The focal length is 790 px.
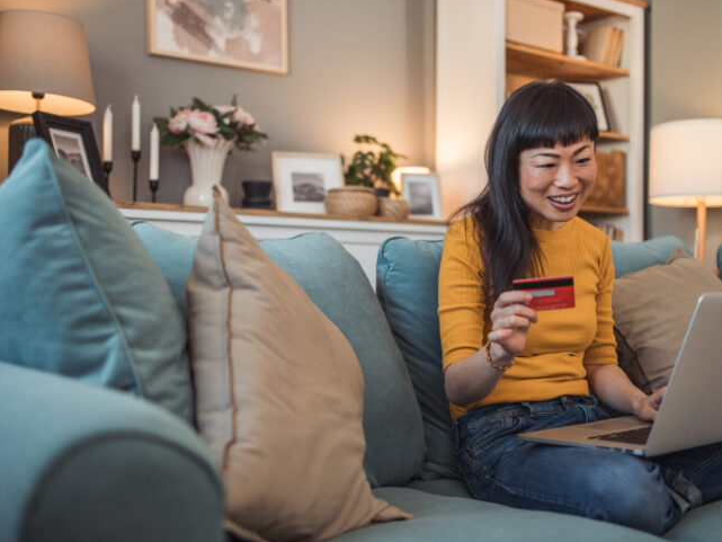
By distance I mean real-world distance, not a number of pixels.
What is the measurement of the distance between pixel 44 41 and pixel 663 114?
115 inches

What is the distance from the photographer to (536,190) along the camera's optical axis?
1473 millimetres

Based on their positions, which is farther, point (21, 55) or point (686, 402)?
point (21, 55)

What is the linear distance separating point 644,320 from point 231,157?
204cm

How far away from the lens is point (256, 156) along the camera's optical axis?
3.35 m

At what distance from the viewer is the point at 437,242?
1689 mm

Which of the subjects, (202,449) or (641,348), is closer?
(202,449)

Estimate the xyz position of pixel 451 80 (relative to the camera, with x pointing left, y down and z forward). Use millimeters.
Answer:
(-422, -890, 3691)

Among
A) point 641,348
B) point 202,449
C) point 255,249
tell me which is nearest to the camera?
point 202,449

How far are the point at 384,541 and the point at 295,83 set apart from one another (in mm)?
2799

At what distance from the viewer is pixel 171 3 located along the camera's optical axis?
10.3 feet

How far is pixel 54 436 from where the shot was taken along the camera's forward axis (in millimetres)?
588

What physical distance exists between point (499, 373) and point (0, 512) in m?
0.83

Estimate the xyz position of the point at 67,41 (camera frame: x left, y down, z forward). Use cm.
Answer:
(96, -75, 261)

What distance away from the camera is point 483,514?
3.54 feet

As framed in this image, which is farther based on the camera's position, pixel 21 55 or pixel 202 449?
pixel 21 55

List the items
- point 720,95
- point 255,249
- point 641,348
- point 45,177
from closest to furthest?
point 45,177 < point 255,249 < point 641,348 < point 720,95

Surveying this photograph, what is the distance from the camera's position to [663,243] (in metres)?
2.07

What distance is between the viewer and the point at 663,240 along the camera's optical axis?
6.89 feet

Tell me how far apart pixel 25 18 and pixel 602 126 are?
266 cm

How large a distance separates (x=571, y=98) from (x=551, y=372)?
513 mm

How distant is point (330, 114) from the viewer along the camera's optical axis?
3.57 m

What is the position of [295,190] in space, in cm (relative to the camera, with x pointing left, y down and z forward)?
(27, -33, 329)
